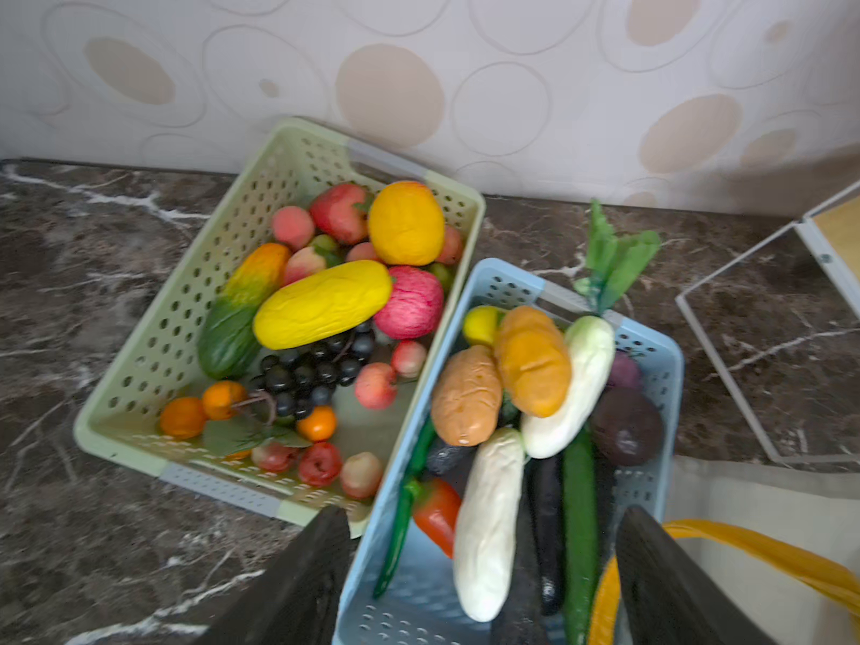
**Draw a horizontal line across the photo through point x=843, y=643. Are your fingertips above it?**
Yes.

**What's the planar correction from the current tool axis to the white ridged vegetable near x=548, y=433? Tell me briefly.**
It's 6.0 cm right and 12.9 cm down.

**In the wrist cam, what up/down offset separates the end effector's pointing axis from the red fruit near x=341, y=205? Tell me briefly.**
2.5 cm up in the wrist view.

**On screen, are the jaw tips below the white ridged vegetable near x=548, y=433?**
Yes.

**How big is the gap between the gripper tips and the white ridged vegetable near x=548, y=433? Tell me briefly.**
It's 22.5 cm.

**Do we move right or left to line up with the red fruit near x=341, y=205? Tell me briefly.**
Left, judging by the image.

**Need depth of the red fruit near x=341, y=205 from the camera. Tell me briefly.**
Close to 36.2 cm.

